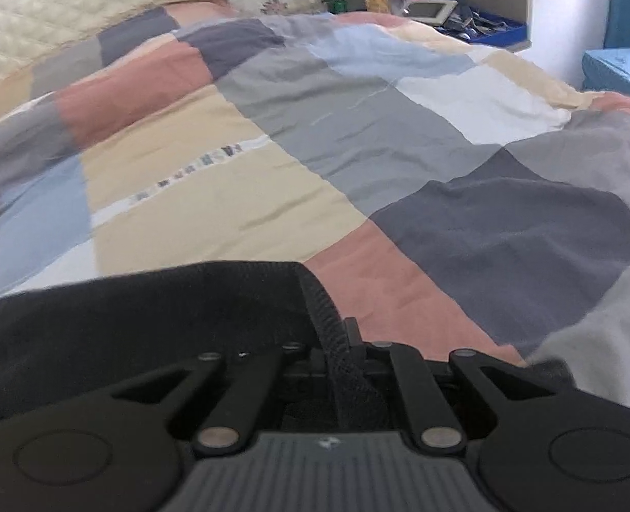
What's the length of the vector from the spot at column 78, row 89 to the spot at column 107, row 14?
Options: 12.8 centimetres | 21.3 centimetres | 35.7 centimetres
35.7 centimetres
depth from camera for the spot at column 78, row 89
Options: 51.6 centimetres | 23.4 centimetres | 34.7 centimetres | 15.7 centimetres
51.6 centimetres
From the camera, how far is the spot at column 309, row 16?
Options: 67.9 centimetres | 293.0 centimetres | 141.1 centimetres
67.9 centimetres
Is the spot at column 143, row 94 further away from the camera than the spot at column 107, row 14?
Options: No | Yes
No
